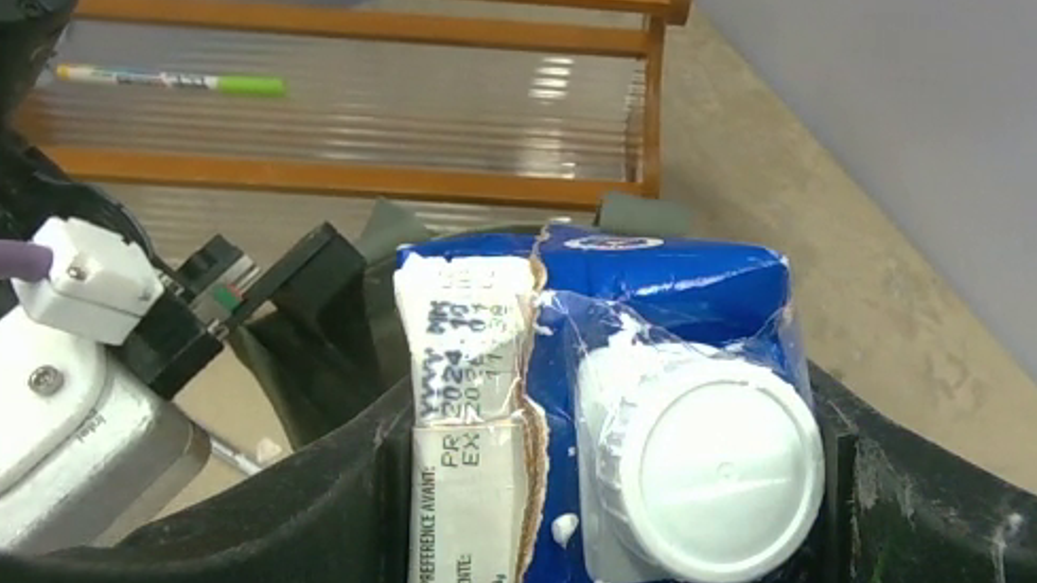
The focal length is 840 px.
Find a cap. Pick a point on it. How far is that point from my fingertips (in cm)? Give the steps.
Where the fingertips would meet: at (620, 366), depth ≈ 15.0 cm
Cap: at (709, 452), depth ≈ 10.1 cm
Ahead = object depth - fingertip depth = 10.1 - 15.0 = -4.9 cm
Right of the fingertips ≈ 1.1 cm
Down from the fingertips ≈ 0.5 cm
Total distance = √(ahead² + right² + down²) = √((-4.9)² + 1.1² + 0.5²) = 5.0 cm
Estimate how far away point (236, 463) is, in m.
0.58
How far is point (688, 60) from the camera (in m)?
0.79
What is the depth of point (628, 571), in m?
0.10
